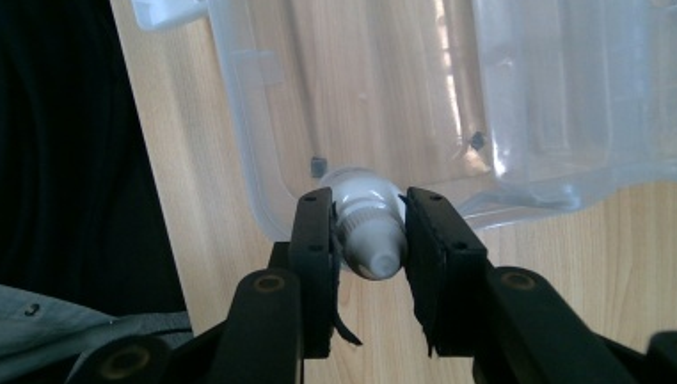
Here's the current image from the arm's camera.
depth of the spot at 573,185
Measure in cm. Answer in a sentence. The spot at 573,185 has a depth from the camera of 29.7cm.
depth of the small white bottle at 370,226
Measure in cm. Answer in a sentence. The small white bottle at 370,226 has a depth from the camera of 9.5cm.
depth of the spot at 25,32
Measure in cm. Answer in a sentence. The spot at 25,32 has a depth from the camera of 26.0cm.
